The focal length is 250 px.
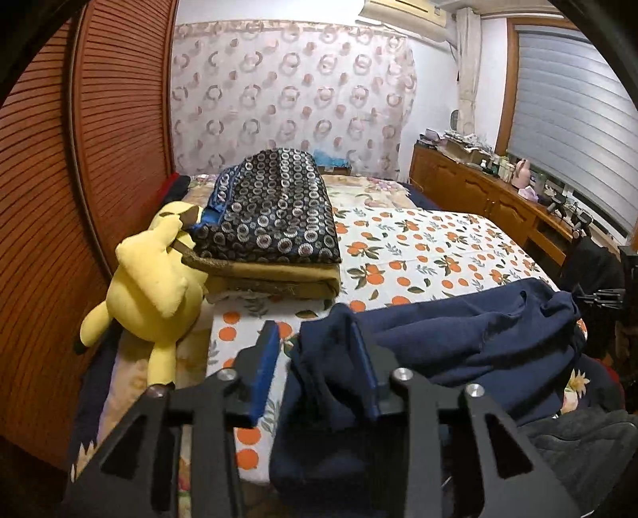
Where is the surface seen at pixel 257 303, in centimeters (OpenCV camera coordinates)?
(-7.3, 4.7, 29.1)

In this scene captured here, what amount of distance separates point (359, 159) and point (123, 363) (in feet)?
7.523

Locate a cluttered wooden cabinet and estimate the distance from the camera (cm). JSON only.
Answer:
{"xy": [478, 191], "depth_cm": 144.8}

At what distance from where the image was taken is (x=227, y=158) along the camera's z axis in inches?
75.34

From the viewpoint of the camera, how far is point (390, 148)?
6.903 ft

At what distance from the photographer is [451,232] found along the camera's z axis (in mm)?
485

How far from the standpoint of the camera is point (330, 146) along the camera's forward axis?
2.044 m

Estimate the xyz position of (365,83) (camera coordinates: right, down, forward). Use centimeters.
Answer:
(42.0, -161.0, 170.4)

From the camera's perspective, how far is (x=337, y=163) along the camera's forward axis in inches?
79.93

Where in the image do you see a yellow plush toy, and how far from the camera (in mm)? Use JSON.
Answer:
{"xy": [151, 287], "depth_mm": 373}

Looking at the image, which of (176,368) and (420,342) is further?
(176,368)

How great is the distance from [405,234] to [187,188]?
1.129m

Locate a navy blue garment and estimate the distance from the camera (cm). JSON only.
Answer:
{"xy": [458, 334], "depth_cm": 22.6}

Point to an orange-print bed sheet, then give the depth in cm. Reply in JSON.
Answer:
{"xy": [419, 247], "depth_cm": 42.1}

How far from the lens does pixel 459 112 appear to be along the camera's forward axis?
1.685 m

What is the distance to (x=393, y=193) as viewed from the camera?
143.6 cm

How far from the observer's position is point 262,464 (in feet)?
0.477

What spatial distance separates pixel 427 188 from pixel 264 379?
2.390 m

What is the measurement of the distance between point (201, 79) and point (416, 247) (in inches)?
84.20

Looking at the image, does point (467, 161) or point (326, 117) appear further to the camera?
point (326, 117)

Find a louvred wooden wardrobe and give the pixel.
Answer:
[60,199]

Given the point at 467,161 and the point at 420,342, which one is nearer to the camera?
the point at 420,342
